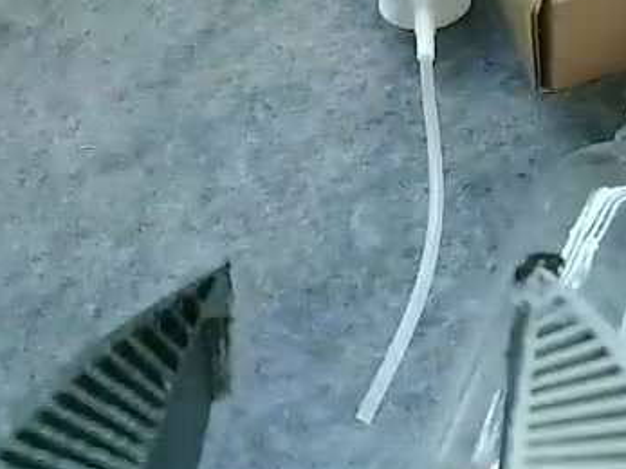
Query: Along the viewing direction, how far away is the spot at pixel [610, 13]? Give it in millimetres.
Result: The spot at pixel [610, 13] sits about 171 mm away.
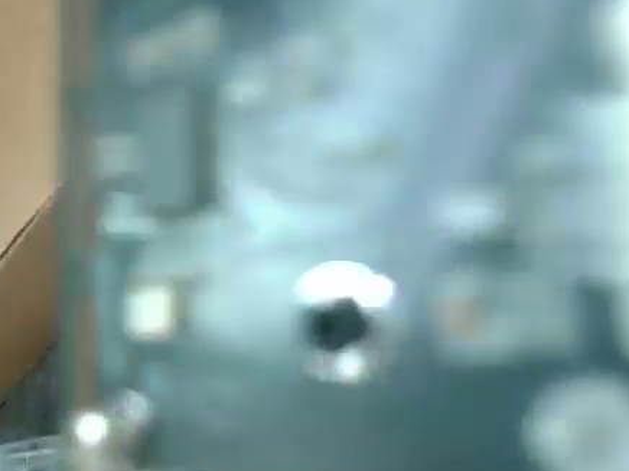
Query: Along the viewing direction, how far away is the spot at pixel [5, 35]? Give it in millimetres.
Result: The spot at pixel [5, 35] sits about 181 mm away.
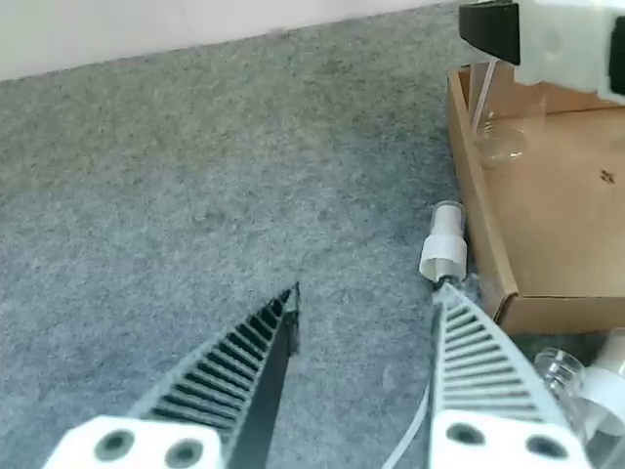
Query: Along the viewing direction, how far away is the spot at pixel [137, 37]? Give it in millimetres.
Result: The spot at pixel [137, 37] sits about 391 mm away.
